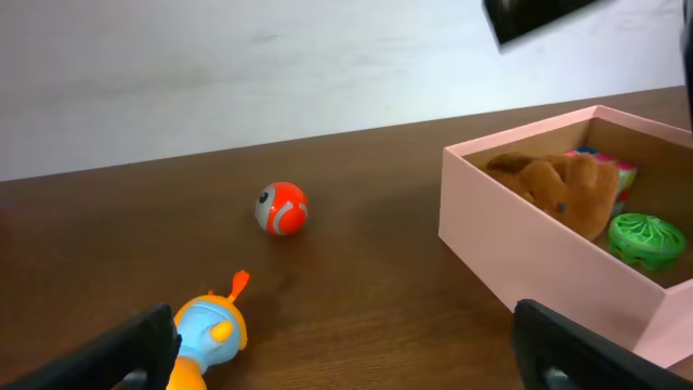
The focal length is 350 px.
less depth (the spot at (625, 203) vs the spot at (178, 160)) = spot at (625, 203)
camera range to the spot at (242, 197) (inches) = 19
closer one (the spot at (313, 347), the spot at (70, 241)) = spot at (313, 347)
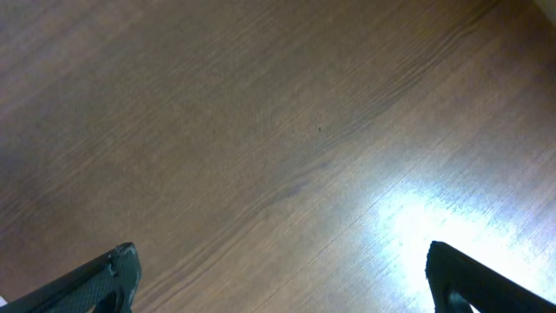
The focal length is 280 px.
camera range to the spot at (356, 196) (inches) = 14
closer one (the spot at (36, 231), the spot at (443, 183)) = spot at (36, 231)
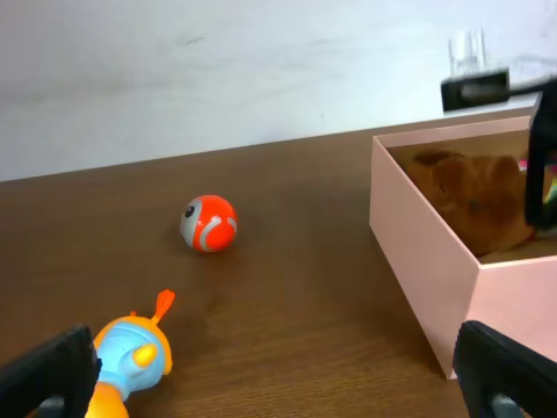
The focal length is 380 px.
camera range to the spot at (40, 301) (inches) = 15
closer one (the spot at (529, 159), the spot at (73, 396)) = spot at (73, 396)
